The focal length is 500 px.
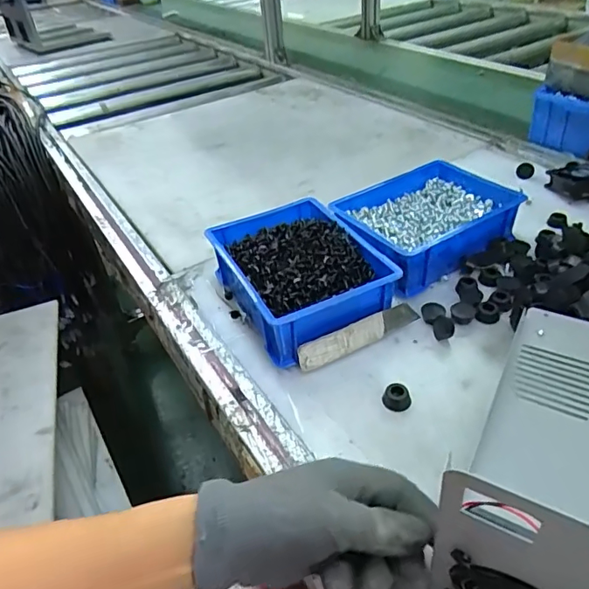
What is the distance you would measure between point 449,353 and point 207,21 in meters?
1.948

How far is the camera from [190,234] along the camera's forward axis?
27.71 inches

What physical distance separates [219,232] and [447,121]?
576 mm

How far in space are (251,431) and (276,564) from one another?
0.488ft

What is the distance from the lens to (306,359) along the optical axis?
47.5cm

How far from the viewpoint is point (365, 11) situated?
1439 mm

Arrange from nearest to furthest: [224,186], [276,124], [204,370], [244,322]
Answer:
[204,370] → [244,322] → [224,186] → [276,124]

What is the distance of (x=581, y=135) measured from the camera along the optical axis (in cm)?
75.8

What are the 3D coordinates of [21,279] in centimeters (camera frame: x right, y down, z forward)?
(-57.8, -3.3, 106.1)

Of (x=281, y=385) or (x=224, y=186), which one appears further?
(x=224, y=186)

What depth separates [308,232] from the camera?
545mm

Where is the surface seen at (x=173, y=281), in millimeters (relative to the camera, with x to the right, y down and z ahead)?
(-146, -16, 605)

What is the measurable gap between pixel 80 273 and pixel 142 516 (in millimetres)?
873

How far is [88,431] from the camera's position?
115.1 centimetres

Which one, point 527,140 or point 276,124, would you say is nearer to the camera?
point 527,140

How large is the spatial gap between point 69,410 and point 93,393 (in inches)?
20.81

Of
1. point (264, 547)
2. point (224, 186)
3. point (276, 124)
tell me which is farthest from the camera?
point (276, 124)

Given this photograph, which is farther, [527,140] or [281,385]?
[527,140]

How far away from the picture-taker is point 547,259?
559 millimetres

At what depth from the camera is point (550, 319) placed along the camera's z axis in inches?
18.00

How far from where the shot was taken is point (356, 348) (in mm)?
495

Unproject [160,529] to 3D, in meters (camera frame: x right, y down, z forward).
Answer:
(-0.079, 0.138, 0.300)

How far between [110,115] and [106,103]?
88mm
